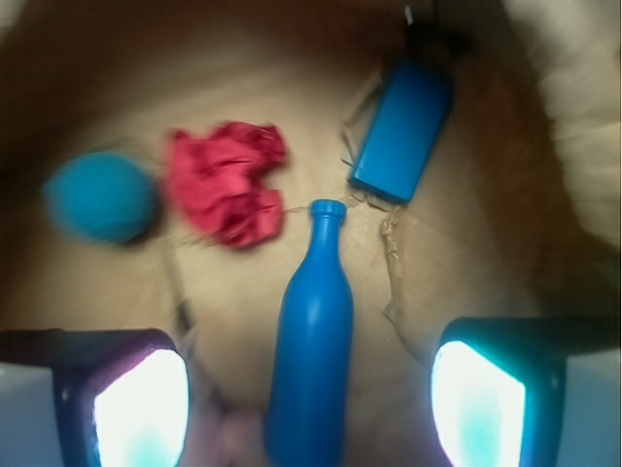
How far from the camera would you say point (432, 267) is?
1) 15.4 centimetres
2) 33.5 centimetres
1)
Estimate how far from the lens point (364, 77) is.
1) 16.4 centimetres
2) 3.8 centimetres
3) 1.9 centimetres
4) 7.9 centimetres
1)
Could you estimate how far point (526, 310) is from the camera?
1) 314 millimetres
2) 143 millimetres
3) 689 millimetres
2)
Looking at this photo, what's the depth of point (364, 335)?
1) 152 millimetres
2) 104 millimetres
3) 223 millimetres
1)
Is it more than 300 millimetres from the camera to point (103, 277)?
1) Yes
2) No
2)
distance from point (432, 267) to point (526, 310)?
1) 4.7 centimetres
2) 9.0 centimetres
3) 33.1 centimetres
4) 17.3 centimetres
1)
